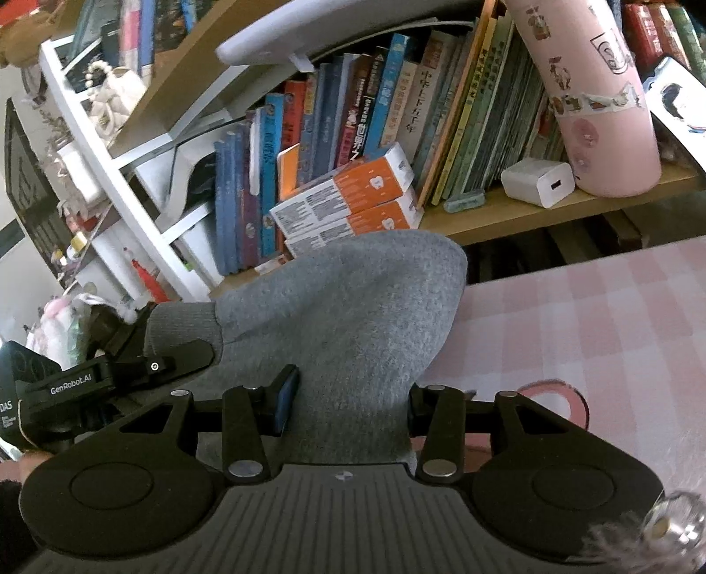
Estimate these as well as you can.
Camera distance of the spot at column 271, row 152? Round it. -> 0.36 meters
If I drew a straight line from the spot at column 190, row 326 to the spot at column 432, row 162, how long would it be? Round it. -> 0.25 meters
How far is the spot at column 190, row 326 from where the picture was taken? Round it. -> 0.20 meters
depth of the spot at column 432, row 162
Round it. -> 0.29 meters
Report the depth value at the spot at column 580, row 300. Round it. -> 0.18 meters
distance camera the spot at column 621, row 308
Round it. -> 0.15 meters
